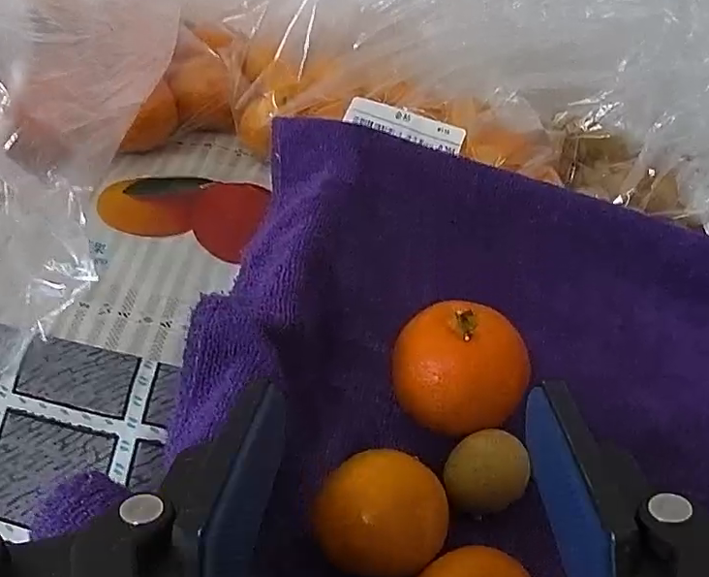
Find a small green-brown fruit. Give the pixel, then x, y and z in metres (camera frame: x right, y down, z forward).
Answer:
[488,471], at (0.036, 0.051, 0.155)

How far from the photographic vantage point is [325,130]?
0.236 meters

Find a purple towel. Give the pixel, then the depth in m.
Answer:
[658, 306], 0.243 m

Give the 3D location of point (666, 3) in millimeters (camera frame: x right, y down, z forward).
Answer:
(175, -160, 275)

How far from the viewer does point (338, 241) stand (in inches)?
7.91

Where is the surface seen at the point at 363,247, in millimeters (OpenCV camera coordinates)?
(3, -15, 213)

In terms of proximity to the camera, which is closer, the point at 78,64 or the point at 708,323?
the point at 78,64

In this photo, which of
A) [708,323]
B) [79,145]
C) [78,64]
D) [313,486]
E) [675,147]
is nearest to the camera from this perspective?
[313,486]

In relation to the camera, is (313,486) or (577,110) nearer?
(313,486)

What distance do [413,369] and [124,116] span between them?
5.49 inches

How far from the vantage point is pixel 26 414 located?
0.511 ft

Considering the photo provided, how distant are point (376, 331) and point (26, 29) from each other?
190 millimetres

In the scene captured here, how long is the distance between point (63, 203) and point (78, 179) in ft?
0.103

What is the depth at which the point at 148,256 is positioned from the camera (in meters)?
0.224

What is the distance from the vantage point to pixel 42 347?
171mm

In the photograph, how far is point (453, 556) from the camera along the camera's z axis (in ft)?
0.424

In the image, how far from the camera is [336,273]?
0.196 meters

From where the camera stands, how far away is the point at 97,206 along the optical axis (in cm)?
23.6

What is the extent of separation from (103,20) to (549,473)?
0.852 ft

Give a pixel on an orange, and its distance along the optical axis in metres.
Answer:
(382,515), 0.132 metres
